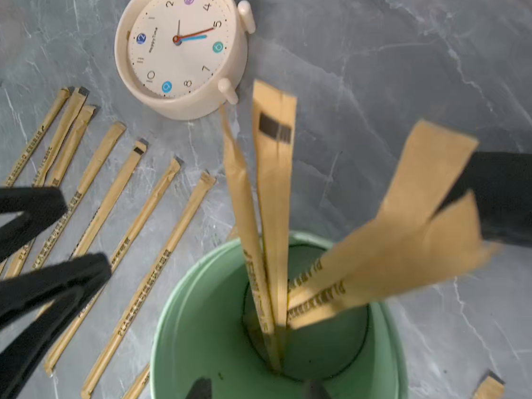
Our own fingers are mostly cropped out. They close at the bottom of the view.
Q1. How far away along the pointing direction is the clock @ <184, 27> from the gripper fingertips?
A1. 278 mm

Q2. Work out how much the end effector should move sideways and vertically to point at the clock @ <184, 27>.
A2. left by 63 mm; up by 101 mm

